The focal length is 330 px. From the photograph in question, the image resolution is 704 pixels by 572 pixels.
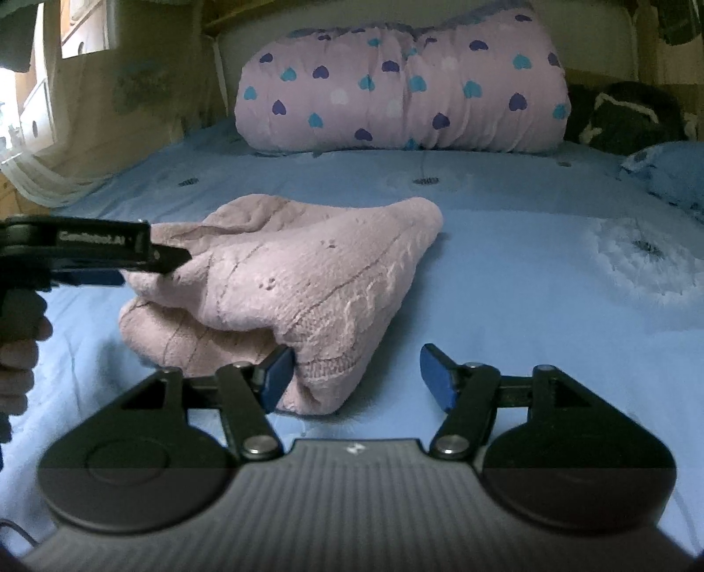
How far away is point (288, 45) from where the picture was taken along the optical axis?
72.0cm

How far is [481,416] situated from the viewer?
2.62 inches

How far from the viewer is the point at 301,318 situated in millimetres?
134

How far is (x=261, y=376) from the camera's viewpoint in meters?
0.10

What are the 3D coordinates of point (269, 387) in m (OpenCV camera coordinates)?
(-0.029, 0.037, 0.099)

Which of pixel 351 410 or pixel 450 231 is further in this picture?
pixel 450 231

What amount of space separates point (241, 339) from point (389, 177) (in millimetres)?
468

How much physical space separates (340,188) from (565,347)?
1.438 feet

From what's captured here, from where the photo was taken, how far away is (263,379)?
0.10 m

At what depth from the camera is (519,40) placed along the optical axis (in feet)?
1.73

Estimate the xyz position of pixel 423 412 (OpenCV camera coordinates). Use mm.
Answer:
(36, 76, 165)

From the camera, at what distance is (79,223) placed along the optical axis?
0.11 meters

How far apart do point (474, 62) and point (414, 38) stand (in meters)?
0.21

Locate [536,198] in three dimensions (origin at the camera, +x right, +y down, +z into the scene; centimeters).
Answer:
(26.7, -11.1, 42.8)

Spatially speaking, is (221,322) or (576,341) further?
(576,341)

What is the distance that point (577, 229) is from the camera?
31.7 centimetres

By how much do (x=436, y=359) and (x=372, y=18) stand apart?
1.38 metres

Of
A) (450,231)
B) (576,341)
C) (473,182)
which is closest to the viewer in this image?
(576,341)

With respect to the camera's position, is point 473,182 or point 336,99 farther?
point 336,99

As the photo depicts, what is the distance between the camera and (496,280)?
26.1 centimetres

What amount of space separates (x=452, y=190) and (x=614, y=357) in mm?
380

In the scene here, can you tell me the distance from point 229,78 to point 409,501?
5.742ft

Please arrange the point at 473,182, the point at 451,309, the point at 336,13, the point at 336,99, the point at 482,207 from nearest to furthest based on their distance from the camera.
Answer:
the point at 451,309, the point at 482,207, the point at 473,182, the point at 336,99, the point at 336,13
